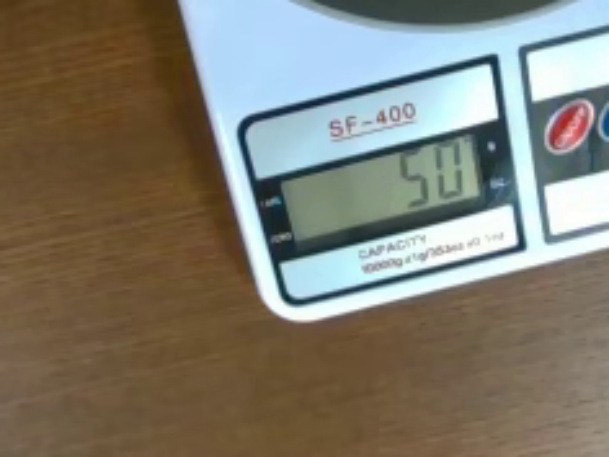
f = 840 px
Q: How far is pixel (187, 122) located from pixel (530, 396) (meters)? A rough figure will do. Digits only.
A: 0.13
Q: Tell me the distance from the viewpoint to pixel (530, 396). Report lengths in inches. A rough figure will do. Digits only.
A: 10
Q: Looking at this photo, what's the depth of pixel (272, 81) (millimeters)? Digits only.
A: 208
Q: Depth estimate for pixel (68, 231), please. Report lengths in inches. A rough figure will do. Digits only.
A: 9
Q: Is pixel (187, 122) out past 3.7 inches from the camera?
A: Yes.
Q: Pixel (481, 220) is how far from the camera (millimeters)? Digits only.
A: 227
